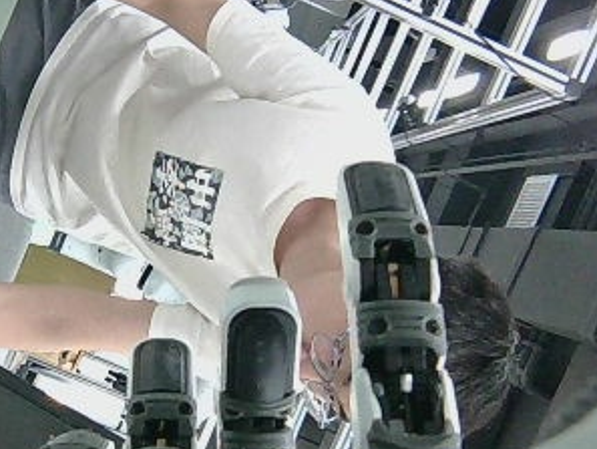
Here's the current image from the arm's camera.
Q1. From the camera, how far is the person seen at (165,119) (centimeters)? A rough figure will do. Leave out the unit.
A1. 131

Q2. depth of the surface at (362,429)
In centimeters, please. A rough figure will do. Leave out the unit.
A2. 19

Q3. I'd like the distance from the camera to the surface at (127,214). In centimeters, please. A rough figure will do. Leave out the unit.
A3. 135

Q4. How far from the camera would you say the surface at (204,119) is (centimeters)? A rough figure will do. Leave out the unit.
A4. 128

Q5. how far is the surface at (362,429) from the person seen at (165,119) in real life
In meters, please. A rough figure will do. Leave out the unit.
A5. 1.15

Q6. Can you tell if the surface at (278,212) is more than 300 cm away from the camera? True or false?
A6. False

